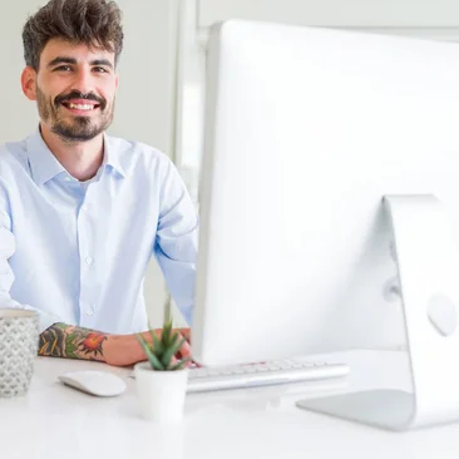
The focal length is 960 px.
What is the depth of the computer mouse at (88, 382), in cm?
131.2
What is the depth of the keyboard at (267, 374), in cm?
140.8
